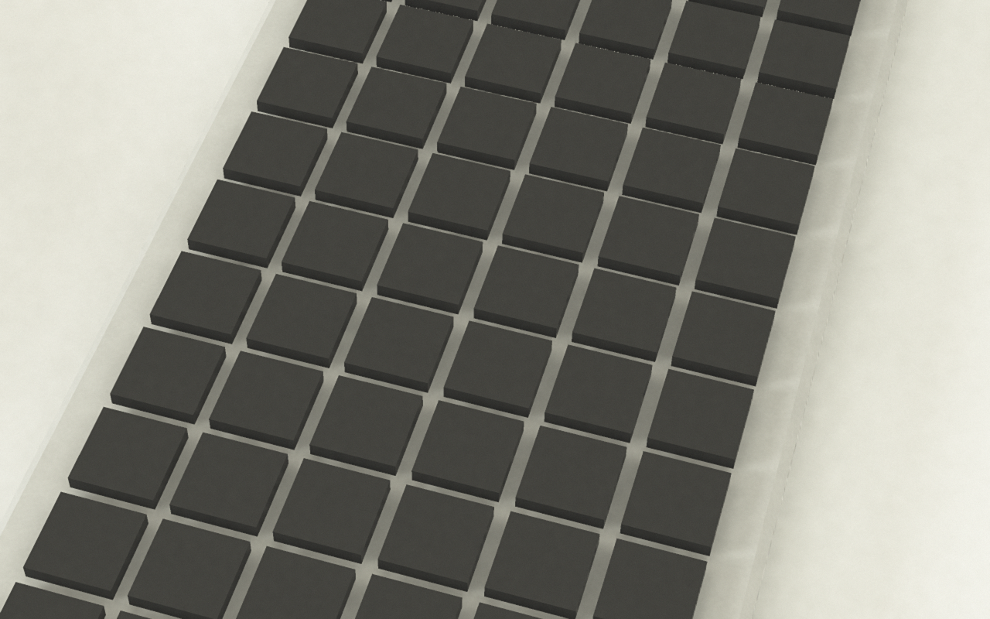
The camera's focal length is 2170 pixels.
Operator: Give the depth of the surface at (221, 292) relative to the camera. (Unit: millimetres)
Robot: 405 millimeters
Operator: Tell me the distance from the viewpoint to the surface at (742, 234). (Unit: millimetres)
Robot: 416 millimeters
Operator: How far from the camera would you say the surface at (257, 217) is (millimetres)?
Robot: 417 millimeters
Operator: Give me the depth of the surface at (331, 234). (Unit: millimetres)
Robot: 414 millimeters
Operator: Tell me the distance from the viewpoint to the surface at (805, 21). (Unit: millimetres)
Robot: 454 millimeters
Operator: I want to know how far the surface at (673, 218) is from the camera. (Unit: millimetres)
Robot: 418 millimeters
